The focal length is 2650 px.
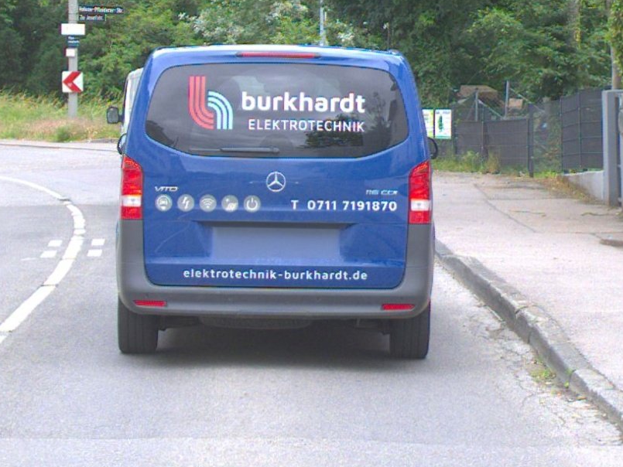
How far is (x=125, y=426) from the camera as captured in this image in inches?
495

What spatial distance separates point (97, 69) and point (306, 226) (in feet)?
163

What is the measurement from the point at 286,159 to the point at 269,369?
1.25m

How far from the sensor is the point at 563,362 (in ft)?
51.6

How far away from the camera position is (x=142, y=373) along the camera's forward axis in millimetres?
14828

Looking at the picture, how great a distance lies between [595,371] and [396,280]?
1.21 meters

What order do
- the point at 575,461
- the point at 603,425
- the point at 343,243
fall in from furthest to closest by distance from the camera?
1. the point at 343,243
2. the point at 603,425
3. the point at 575,461

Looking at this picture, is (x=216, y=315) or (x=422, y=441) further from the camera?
(x=216, y=315)

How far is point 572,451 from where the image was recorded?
11.9m

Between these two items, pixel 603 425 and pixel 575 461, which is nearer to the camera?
pixel 575 461

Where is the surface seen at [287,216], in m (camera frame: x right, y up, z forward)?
(-0.13, 0.09, 14.63)

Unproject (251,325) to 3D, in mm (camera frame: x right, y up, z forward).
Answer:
(-336, -508, 14727)

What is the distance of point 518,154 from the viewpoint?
138ft

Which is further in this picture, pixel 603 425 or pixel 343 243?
pixel 343 243

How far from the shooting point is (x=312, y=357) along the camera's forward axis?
15.7 meters

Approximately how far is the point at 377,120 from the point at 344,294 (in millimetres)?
1014

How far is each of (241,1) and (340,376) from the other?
60190 mm

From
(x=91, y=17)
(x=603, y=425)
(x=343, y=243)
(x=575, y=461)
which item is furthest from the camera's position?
(x=91, y=17)

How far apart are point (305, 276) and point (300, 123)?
2.59m

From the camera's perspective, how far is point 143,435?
40.7 feet

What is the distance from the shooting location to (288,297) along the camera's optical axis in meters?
14.6

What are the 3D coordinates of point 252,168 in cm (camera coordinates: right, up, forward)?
(-32, 36, 1459)

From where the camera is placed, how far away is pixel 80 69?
63643mm
